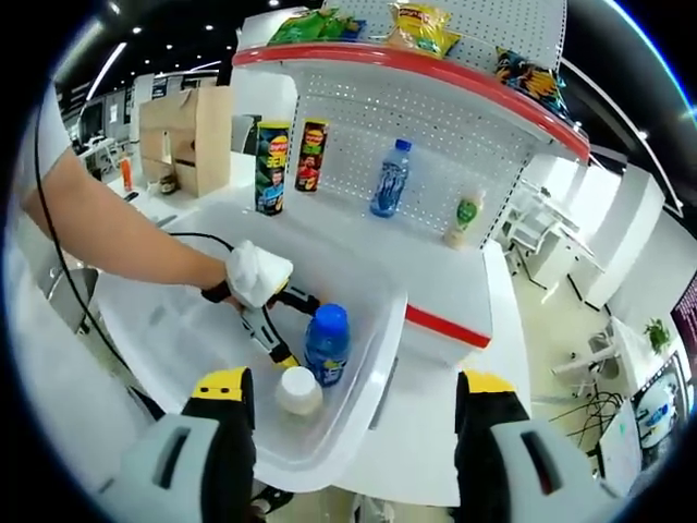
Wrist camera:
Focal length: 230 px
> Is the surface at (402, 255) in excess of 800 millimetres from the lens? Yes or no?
No.
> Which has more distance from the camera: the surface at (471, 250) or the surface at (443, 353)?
The surface at (471, 250).
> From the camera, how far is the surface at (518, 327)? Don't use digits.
Six hundred twenty-one millimetres.
